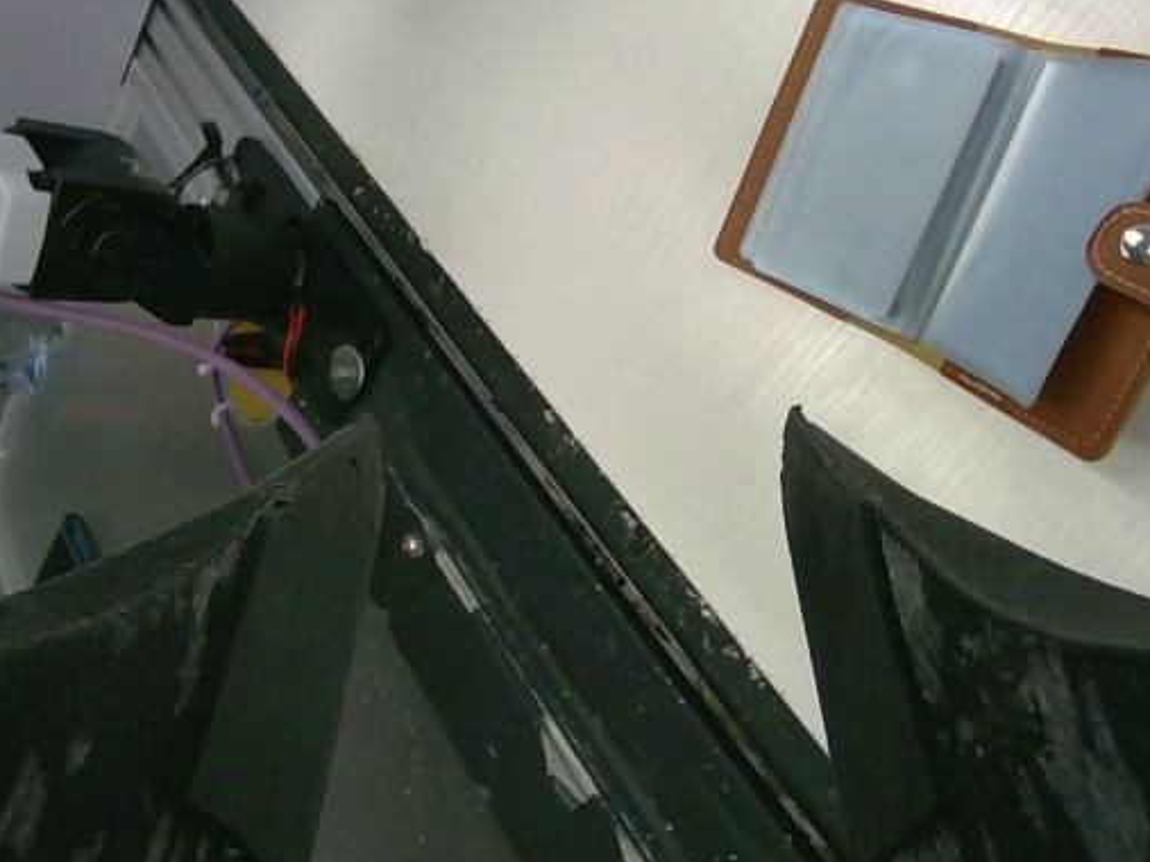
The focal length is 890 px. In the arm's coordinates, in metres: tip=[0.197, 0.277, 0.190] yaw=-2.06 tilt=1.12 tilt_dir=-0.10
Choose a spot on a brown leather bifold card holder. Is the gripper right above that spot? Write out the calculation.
Brown leather bifold card holder: pixel (1015, 207)
Where the gripper would land: (938, 432)
Error right in the image: about 0.034 m
Error up in the image: about 0.064 m
Image right, in the arm's axes = (cos(yaw), sin(yaw)) = (cos(-2.06), sin(-2.06)) = (-0.470, -0.883)
Image up, in the arm's axes = (-sin(yaw), cos(yaw)) = (0.883, -0.470)
Move = error right * image right + error up * image up = 0.034 * (-0.470, -0.883) + 0.064 * (0.883, -0.470) = (0.041, -0.060) m
New position = tip + move = (0.197, 0.277) + (0.041, -0.060) = (0.238, 0.217) m
Distance to move = sqrt(0.041^2 + (-0.060)^2) = 0.073 m
Lined up (within 0.02 m)? 0.073 >= 0.02, so no
